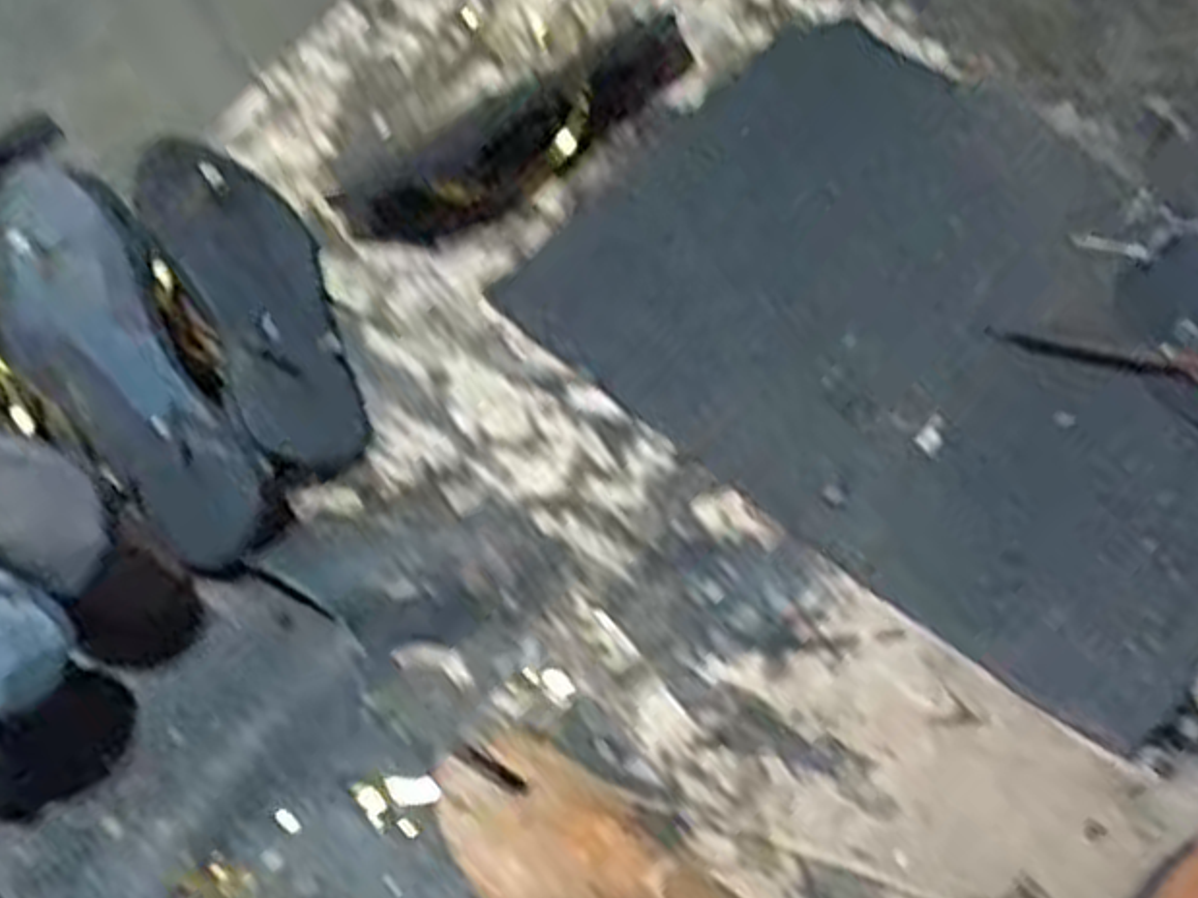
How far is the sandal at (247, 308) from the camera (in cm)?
81.8
